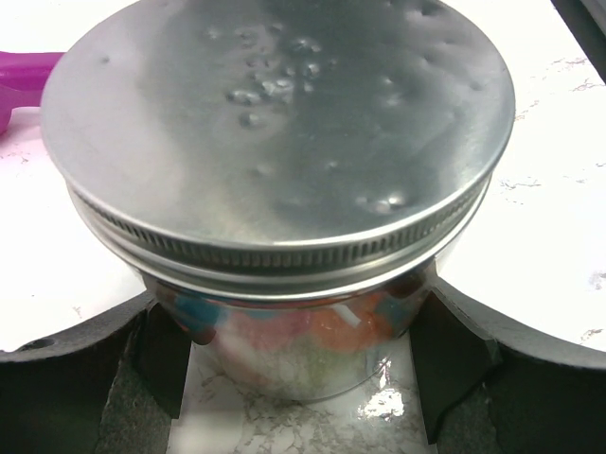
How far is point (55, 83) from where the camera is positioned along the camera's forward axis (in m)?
0.06

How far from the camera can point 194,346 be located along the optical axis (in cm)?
13.4

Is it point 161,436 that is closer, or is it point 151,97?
point 151,97

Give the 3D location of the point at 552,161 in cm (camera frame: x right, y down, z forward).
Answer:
(11.1, -3.1, 16.7)

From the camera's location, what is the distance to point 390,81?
6.4 centimetres

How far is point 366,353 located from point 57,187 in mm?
167

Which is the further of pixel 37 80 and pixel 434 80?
pixel 37 80

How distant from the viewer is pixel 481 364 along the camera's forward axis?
85mm

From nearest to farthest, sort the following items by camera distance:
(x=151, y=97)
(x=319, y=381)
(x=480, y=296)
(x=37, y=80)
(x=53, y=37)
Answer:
(x=151, y=97) < (x=319, y=381) < (x=480, y=296) < (x=37, y=80) < (x=53, y=37)

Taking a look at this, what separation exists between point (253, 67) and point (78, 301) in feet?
0.41

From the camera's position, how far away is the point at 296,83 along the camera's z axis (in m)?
0.06

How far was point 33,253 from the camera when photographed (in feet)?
0.52

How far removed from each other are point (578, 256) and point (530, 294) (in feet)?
0.09

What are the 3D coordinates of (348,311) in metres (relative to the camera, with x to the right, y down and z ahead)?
(0.007, 0.014, 0.063)

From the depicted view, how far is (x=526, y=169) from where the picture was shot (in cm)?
16.5

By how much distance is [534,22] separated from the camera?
0.738ft

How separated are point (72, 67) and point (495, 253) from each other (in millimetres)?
146
